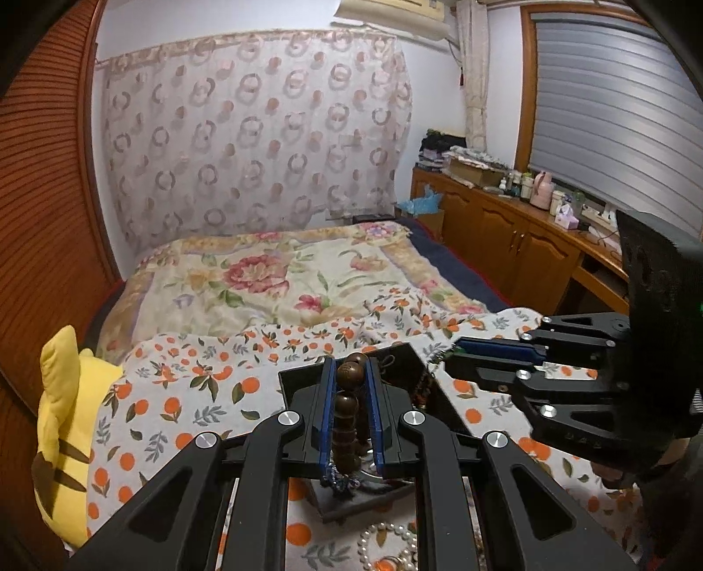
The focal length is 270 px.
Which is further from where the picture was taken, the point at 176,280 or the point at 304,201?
the point at 304,201

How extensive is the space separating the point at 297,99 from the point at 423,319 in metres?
1.71

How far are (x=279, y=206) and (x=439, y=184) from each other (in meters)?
1.21

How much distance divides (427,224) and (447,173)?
437mm

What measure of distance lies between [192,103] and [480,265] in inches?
87.67

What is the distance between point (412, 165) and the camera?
6.747 feet

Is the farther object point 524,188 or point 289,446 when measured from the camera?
point 524,188

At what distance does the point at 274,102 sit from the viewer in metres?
1.43

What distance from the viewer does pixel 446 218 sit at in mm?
1834

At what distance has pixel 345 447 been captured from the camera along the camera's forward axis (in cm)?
13.2

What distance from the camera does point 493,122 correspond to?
5.144 feet

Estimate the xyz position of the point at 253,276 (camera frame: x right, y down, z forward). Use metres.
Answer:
(-0.373, -0.084, 0.985)

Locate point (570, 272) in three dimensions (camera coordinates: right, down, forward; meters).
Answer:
(1.087, -0.132, 1.013)

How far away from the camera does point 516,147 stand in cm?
148.0

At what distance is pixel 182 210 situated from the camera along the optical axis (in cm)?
159.6

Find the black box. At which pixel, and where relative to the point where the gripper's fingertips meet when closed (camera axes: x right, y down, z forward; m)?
[303,378], offset (-0.042, 0.035, 0.098)

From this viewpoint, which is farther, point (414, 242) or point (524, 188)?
point (524, 188)

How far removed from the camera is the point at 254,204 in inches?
71.12

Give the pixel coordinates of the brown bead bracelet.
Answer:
[347,409]

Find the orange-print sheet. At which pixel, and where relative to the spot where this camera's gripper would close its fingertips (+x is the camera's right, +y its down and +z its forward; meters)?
[176, 395], offset (-0.196, 0.074, 0.112)
